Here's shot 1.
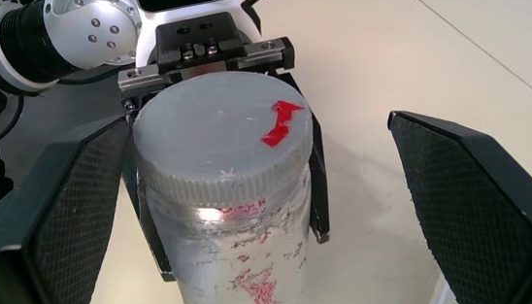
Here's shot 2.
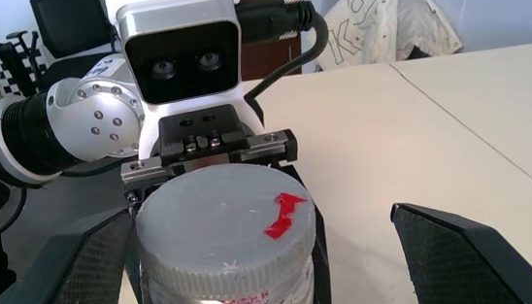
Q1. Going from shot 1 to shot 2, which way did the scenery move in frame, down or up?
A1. down

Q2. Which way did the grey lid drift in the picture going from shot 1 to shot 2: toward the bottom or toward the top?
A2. toward the bottom

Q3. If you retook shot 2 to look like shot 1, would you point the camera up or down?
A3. down

